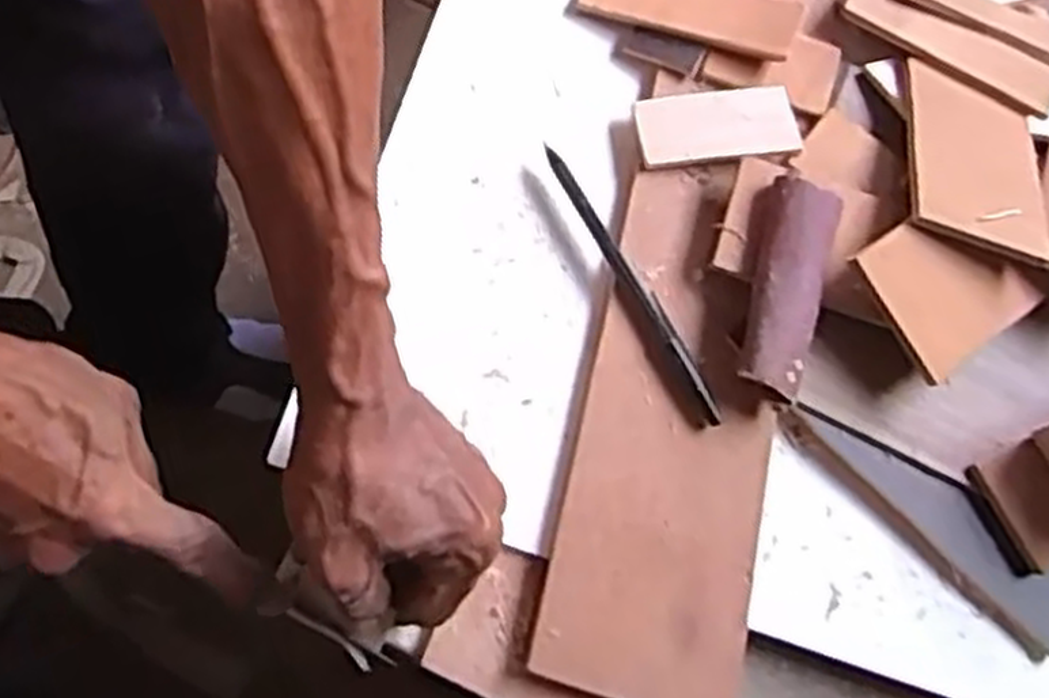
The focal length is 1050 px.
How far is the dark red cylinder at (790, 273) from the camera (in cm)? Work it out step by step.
Edge pixels: (803, 178), (757, 387)
Physical span parallel to the image plane ≈ 9.8 cm
Span in pixels = sqrt((803 - 757)^2 + (387 - 178)^2) = 214 px
Depth = focal length * physical span / span in pixels = 1050 * 9.8 / 214 = 48.1 cm
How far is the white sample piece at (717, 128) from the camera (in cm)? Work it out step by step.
Edge pixels: (636, 136), (796, 117)
Physical span parallel to the image plane ≈ 8.1 cm
Span in pixels = sqrt((796 - 636)^2 + (136 - 117)^2) = 161 px
Depth = focal length * physical span / span in pixels = 1050 * 8.1 / 161 = 52.8 cm
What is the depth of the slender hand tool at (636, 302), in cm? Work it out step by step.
Edge pixels: (545, 146), (718, 424)
Physical span parallel to the image plane ≈ 15.5 cm
Span in pixels = sqrt((718 - 545)^2 + (424 - 146)^2) = 327 px
Depth = focal length * physical span / span in pixels = 1050 * 15.5 / 327 = 49.8 cm
